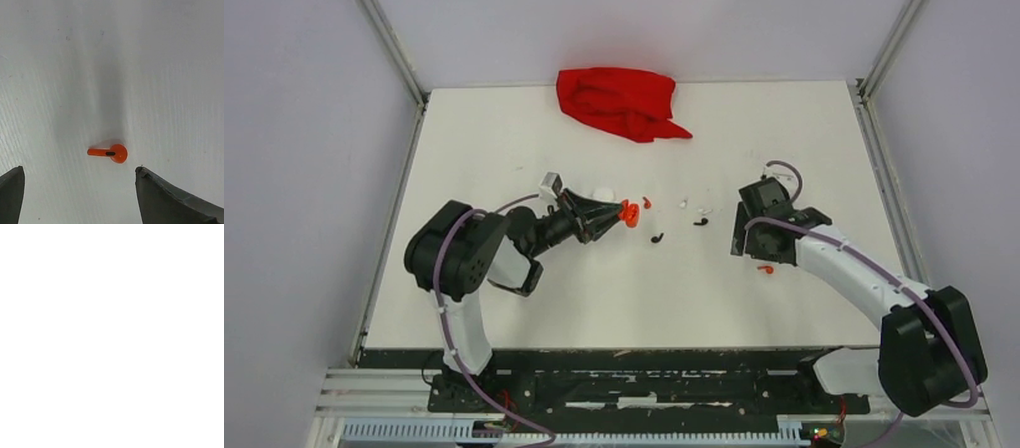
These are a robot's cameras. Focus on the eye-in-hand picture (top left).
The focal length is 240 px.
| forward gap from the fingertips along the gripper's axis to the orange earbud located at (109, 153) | 3.8 cm |
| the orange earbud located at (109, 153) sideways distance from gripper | Right: 2.4 cm |
